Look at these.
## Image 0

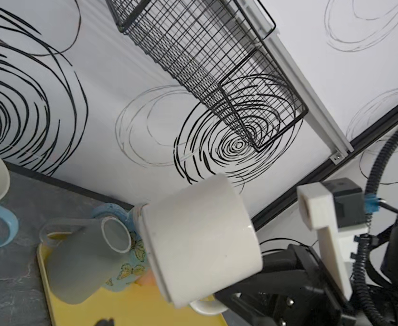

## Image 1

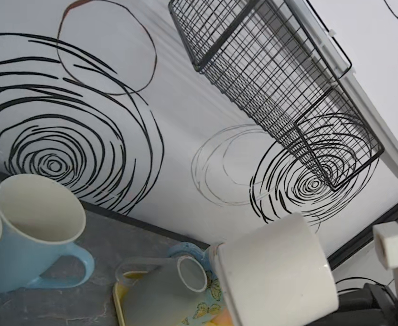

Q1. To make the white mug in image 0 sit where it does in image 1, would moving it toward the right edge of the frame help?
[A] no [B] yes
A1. [B] yes

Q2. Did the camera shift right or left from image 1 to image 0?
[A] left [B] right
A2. [B] right

